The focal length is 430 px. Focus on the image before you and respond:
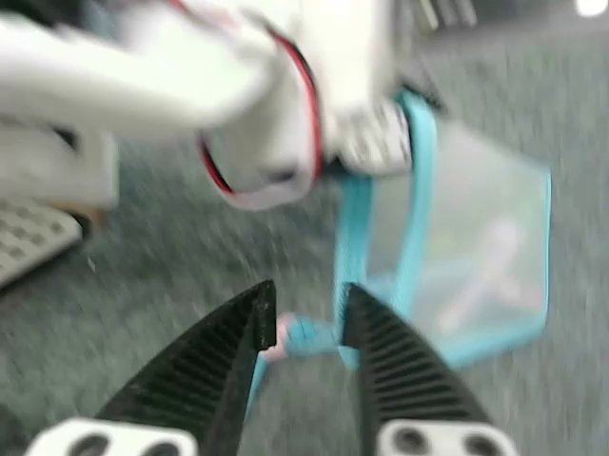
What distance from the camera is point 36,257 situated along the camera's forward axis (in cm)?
22.0

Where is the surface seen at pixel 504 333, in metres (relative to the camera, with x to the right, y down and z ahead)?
(0.136, 0.075, 0.307)

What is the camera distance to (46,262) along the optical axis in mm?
221

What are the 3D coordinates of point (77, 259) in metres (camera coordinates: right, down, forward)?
(-0.124, 0.016, 0.226)

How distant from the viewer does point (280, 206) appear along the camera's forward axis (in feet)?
0.873

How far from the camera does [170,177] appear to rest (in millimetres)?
247

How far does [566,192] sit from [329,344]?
0.764 feet

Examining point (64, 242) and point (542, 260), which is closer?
point (64, 242)

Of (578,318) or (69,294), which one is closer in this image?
(69,294)

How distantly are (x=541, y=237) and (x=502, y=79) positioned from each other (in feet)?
0.421

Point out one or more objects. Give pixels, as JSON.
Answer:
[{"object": "zipper band", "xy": [353, 237]}]

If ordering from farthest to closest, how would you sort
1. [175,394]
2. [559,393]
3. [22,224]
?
[559,393]
[22,224]
[175,394]

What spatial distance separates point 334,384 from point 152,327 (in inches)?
4.38

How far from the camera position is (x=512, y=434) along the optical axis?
29.7cm

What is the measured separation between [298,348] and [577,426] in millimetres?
225

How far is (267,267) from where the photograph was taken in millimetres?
258

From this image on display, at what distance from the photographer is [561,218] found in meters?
0.341

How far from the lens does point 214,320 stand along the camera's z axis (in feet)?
0.358
